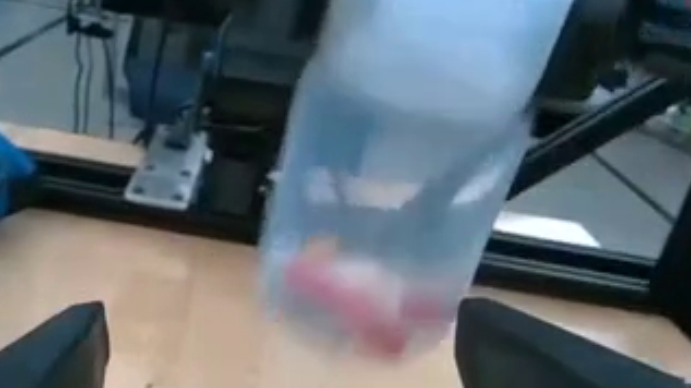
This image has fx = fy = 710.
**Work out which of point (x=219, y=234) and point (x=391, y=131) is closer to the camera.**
Point (x=391, y=131) sits closer.

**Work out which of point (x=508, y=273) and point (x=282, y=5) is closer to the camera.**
Point (x=282, y=5) sits closer.

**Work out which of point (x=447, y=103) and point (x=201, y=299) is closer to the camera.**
Point (x=447, y=103) sits closer.

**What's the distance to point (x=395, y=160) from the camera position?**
Roughly 9.5 centimetres.

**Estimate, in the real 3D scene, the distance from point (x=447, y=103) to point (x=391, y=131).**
Around 0.8 centimetres.

